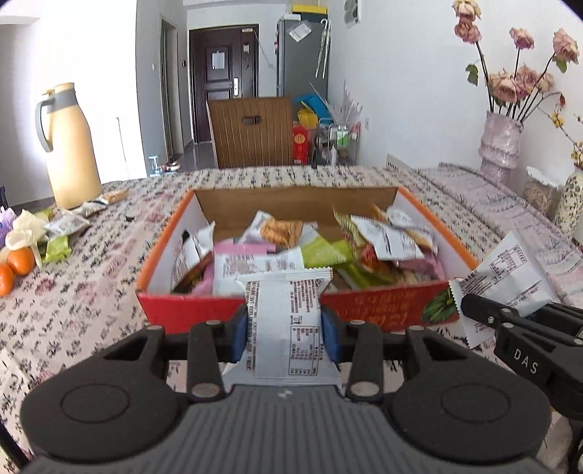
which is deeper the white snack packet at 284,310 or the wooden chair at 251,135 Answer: The wooden chair.
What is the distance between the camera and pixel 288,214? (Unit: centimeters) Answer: 41.4 centimeters.
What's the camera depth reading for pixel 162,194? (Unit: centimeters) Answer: 54.9 centimeters.
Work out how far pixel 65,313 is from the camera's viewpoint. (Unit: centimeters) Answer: 24.8 centimeters.
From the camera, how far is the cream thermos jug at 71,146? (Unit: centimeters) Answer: 45.0 centimeters.
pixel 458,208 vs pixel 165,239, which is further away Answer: Pixel 458,208.
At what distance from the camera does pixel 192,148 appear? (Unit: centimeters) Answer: 386.9 centimeters.
